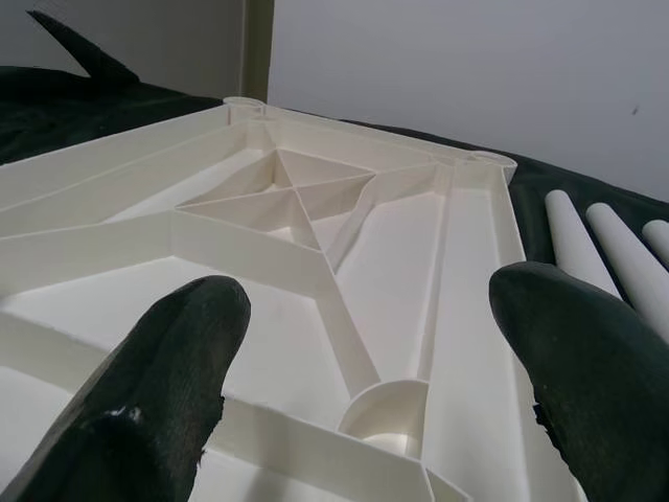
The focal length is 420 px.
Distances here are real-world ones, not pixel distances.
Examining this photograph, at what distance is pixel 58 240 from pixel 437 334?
0.592 ft

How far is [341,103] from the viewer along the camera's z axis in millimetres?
640

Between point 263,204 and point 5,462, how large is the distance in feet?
0.607

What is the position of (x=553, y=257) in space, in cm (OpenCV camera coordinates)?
(17.6, 0.9, 33.9)

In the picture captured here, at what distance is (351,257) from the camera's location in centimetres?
25.9

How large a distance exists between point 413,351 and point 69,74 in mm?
593

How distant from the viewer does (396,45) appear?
57.9cm

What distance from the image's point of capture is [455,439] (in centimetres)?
14.4

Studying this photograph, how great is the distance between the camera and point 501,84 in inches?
22.12

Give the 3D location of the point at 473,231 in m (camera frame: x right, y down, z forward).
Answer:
(0.102, -0.011, 0.311)

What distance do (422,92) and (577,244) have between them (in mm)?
354

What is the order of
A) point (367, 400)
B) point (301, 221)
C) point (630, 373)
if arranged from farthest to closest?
point (301, 221)
point (367, 400)
point (630, 373)

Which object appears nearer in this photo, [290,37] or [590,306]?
[590,306]

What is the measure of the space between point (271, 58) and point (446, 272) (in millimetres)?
526

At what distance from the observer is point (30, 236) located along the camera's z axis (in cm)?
18.7

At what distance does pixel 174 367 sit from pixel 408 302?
16.8 centimetres

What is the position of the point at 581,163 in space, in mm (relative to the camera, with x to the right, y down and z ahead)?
(339, -115, 575)

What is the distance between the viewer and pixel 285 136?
0.474 meters

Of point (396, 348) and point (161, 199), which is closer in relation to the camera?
point (396, 348)

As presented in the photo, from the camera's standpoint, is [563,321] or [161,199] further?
[161,199]

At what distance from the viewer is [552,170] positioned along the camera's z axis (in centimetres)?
54.7

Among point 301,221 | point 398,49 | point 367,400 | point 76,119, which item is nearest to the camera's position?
point 367,400

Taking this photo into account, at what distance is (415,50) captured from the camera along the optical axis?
576 mm
